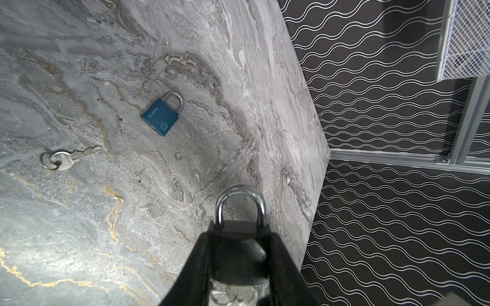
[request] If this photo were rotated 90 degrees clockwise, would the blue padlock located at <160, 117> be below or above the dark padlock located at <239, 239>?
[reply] above
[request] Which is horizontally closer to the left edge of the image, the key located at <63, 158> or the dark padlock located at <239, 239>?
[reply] the key
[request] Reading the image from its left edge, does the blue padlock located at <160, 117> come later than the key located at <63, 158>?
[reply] yes
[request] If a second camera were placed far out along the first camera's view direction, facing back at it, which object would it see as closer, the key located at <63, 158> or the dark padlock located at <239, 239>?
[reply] the key
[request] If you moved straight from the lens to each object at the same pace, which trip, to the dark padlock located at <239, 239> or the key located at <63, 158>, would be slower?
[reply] the key
